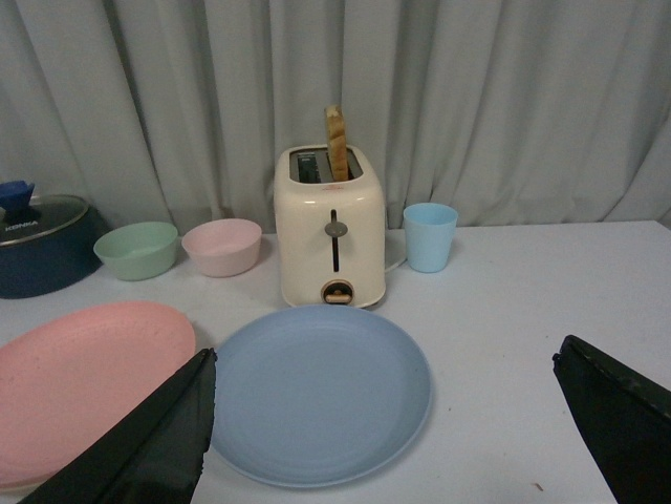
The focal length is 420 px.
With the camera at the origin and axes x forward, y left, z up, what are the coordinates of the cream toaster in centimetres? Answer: (46.3, 0.7, 4.0)
